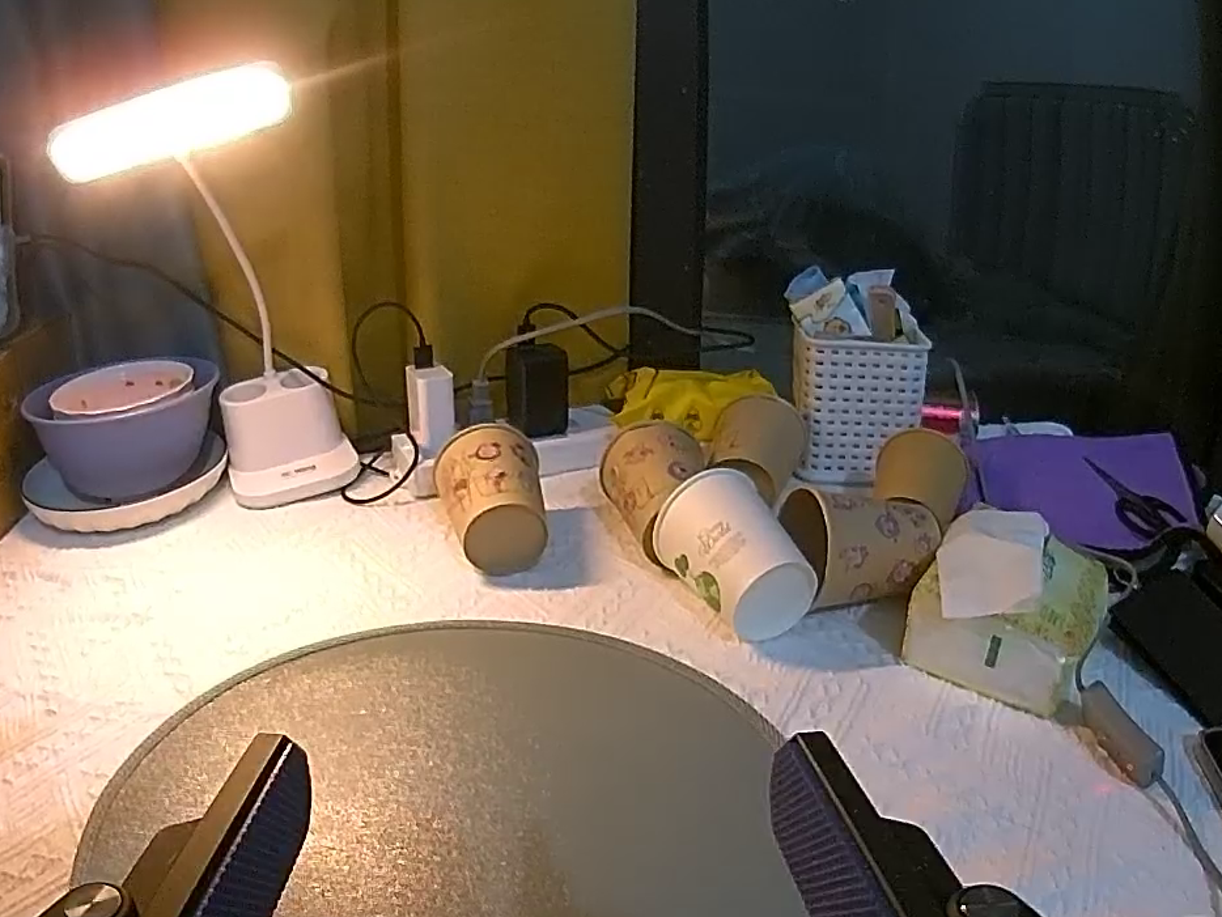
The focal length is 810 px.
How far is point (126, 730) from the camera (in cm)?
36.2
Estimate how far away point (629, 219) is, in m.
0.607
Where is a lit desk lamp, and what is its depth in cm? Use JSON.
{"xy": [278, 446], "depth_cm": 61.9}
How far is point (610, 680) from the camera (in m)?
0.399
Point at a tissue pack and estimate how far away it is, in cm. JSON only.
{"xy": [1004, 610], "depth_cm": 34.5}
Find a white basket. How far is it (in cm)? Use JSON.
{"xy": [860, 394], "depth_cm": 57.0}
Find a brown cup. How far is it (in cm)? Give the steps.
Position in the image: (496, 495)
Endpoints: (444, 506), (541, 492)
Apparent size = √((541 - 444)² + (506 - 492)²) = 98 px
True size ≈ 6.1 cm
Distance = focal length × true size / apparent size = 810 × 6.1 / 98 = 50.4 cm
